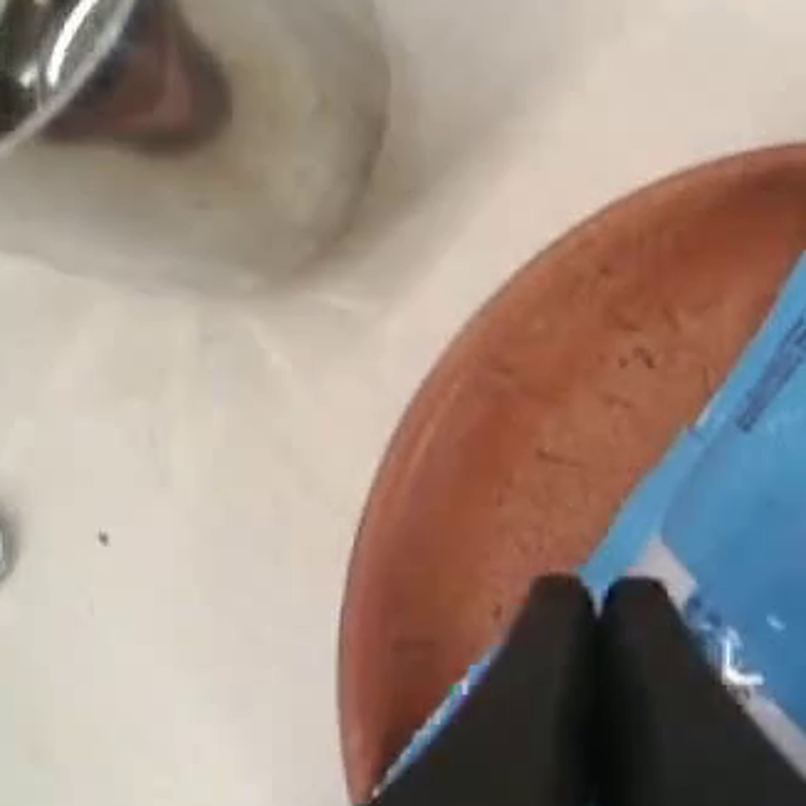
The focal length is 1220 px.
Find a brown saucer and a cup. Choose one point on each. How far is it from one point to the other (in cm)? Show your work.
Brown saucer: at (599, 352), depth ≈ 18.2 cm
Cup: at (33, 60), depth ≈ 19.7 cm
Offset in the image plane ≈ 10.2 cm
Depth offset = 19.7 - 18.2 = 1.5 cm
Straight-line distance = √(offset in the image plane² + depth offset²) = √(10.2² + 1.5²) = 10.3 cm
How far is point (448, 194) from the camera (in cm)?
20.0
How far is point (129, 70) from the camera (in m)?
0.13
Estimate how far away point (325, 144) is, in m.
0.17
